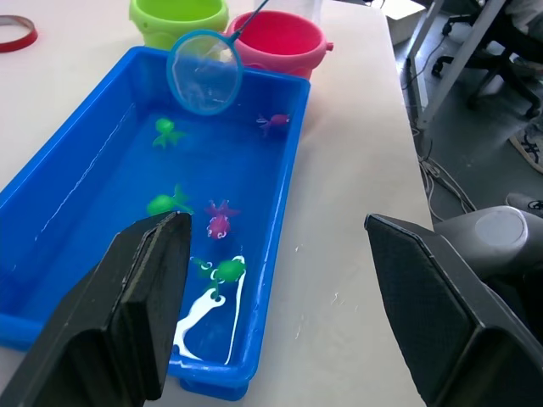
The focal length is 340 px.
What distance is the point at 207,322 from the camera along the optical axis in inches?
9.69

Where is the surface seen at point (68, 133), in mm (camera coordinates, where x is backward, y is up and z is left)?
(-265, 56, 163)

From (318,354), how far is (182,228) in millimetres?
216

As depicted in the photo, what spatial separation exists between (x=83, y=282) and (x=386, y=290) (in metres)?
0.070

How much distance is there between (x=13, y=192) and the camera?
0.224 metres

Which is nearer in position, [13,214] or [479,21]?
[13,214]

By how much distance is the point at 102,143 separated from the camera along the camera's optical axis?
0.316 metres

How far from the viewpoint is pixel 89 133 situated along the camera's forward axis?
0.961ft

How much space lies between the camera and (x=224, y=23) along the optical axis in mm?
382

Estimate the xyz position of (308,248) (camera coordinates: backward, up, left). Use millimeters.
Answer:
(-313, -43, -35)

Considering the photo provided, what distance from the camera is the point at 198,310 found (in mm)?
249

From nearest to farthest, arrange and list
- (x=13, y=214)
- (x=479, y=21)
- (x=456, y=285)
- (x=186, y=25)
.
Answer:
(x=456, y=285)
(x=13, y=214)
(x=186, y=25)
(x=479, y=21)

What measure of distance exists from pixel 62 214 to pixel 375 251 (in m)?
0.268

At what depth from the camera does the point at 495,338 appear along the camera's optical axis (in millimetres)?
55

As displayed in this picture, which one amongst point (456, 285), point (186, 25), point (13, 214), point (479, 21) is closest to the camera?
point (456, 285)

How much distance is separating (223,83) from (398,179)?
23.6cm

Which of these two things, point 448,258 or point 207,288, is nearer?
point 448,258

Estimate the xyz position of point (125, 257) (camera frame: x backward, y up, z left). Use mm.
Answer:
(-66, -11, 29)

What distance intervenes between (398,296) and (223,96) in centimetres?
30.4

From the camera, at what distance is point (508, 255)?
0.417 m

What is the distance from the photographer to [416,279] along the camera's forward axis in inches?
2.78

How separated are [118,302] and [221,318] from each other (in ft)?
0.677

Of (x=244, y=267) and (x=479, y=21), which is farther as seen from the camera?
(x=479, y=21)
